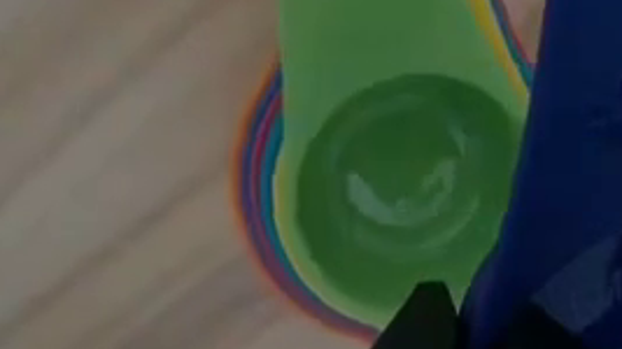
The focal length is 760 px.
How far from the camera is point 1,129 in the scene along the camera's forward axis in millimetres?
226

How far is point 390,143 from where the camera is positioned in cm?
20.2

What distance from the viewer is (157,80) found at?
0.226 meters

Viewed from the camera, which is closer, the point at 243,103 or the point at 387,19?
the point at 387,19

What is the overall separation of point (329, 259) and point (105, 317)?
8.1 cm

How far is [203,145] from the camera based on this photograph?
9.11 inches

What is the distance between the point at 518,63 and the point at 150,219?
0.122 m

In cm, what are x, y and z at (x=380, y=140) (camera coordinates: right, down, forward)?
(1.9, -0.9, 20.1)

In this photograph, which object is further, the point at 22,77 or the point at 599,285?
the point at 22,77

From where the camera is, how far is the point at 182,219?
236 mm

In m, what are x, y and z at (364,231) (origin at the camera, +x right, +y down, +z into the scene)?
(0.015, 0.016, 0.206)

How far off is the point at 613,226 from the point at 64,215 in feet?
0.591

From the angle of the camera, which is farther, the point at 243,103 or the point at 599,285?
the point at 243,103

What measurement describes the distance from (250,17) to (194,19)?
16mm

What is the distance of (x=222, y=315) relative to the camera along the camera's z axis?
24.4cm

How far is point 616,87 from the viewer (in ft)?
0.278

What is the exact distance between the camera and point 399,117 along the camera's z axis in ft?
0.656
